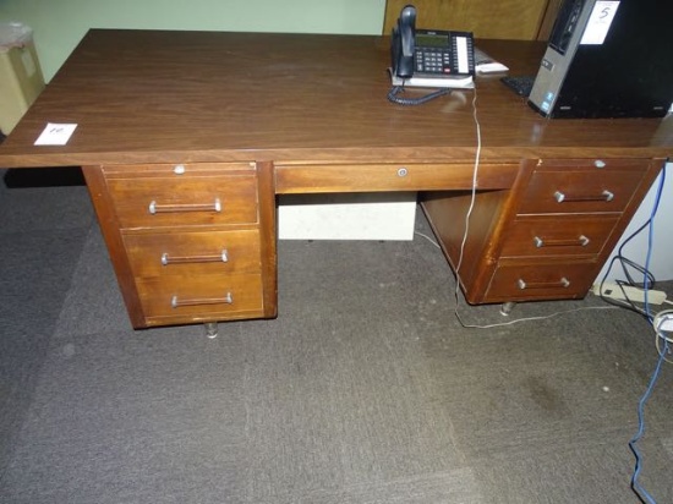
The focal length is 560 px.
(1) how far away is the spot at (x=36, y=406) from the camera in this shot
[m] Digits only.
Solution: 1.42
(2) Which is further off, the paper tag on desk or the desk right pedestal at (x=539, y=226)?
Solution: desk right pedestal
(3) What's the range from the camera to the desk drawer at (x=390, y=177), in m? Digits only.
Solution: 1.29
